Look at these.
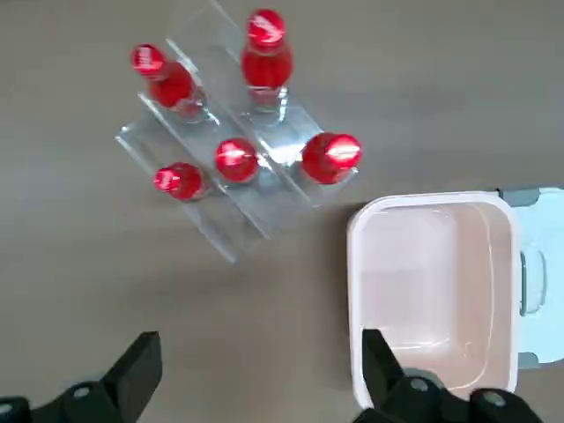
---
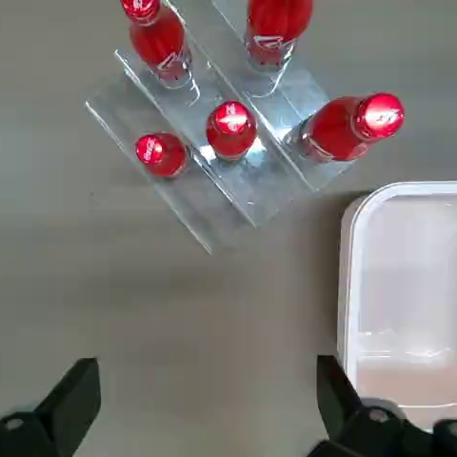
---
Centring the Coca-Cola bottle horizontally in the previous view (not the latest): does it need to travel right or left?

Right

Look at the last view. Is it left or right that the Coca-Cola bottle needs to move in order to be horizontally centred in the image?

Left

